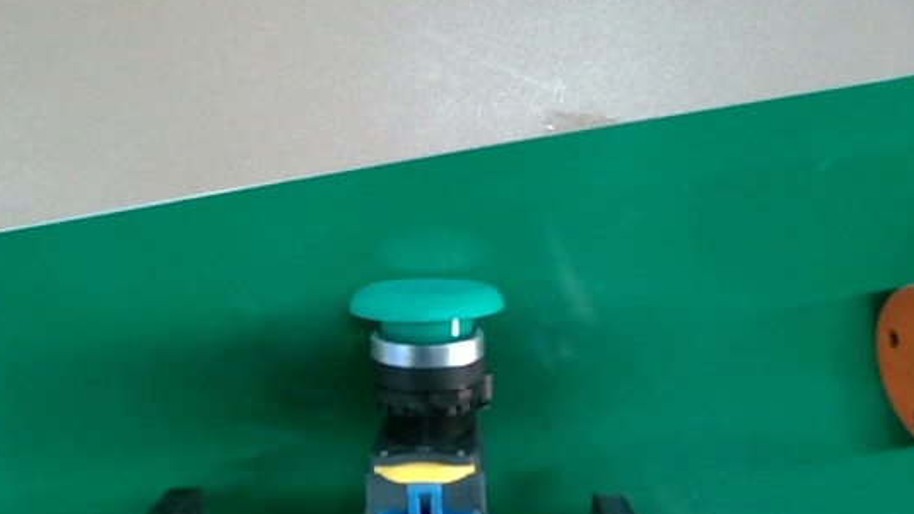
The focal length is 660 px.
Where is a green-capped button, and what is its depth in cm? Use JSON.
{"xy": [421, 309], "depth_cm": 16.6}
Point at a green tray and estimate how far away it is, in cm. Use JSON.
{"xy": [694, 267], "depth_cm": 18.0}
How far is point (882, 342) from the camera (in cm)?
17.8
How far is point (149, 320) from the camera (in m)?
0.184
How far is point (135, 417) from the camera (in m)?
0.187
